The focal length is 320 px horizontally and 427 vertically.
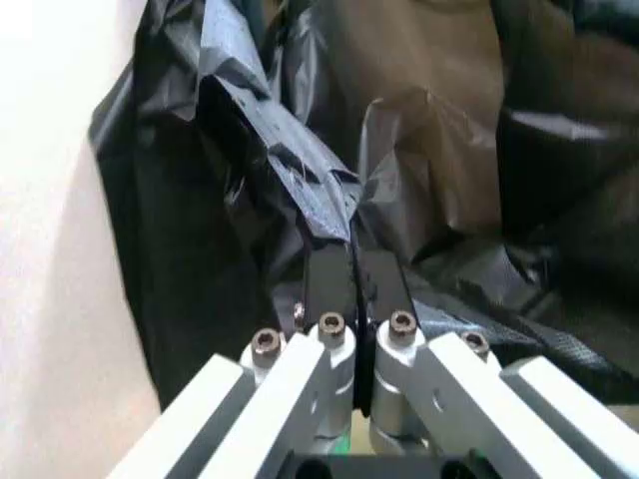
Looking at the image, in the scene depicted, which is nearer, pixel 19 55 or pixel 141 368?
pixel 19 55

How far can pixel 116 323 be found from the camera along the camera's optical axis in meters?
0.40

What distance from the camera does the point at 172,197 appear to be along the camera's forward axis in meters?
0.33

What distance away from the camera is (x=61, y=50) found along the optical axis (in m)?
0.33

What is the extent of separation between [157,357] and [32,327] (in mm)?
130

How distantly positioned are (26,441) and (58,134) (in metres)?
0.26

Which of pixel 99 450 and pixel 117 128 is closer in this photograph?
pixel 117 128

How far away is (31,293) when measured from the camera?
1.110 ft

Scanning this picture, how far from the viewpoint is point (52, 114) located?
0.33 meters

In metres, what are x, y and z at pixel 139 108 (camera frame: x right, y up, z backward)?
(-0.176, 0.099, -0.315)

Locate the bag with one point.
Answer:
[270, 151]

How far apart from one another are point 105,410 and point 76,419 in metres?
0.03

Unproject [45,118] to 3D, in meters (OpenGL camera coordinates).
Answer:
(-0.280, 0.095, -0.327)

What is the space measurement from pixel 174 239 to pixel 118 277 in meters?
0.12

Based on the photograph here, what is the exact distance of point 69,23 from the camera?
1.080ft

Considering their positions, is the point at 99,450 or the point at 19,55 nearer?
the point at 19,55

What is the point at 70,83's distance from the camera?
336mm

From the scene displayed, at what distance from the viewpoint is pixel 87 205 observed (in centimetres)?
36.2
